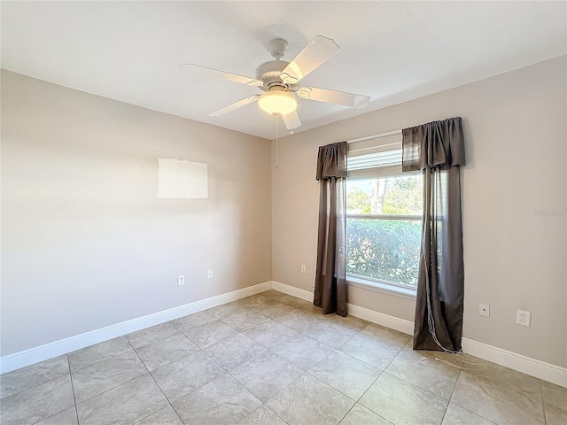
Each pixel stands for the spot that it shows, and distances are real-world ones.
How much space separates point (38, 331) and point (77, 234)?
34.2 inches

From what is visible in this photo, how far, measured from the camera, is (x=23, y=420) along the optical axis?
155 cm

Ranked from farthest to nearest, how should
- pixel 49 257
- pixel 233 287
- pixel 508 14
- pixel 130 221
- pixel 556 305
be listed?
pixel 233 287 → pixel 130 221 → pixel 49 257 → pixel 556 305 → pixel 508 14

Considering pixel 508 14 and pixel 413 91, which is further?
pixel 413 91

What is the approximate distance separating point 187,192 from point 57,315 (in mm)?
1682

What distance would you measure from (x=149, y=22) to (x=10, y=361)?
9.15 ft

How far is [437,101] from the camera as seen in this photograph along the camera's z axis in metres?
2.37

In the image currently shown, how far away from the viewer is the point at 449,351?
224 cm

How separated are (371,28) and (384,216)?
1.84m

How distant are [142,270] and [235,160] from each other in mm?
1842

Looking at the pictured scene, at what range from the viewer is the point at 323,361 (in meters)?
2.13

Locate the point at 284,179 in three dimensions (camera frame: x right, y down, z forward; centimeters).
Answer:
(2, -51, 382)

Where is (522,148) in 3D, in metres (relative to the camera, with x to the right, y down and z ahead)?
(1.89, -0.51, 1.96)

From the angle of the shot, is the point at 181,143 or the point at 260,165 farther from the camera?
the point at 260,165

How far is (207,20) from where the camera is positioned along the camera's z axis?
147 centimetres

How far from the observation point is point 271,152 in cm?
403

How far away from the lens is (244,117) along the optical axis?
3.03 metres

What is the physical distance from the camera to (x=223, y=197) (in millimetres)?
3457

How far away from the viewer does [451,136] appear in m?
2.23

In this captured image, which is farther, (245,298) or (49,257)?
(245,298)

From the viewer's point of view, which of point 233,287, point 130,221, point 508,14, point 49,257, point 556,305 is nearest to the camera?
point 508,14

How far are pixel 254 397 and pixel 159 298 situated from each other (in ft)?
5.60

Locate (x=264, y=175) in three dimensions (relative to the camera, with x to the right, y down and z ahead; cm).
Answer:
(-30, -59, 395)
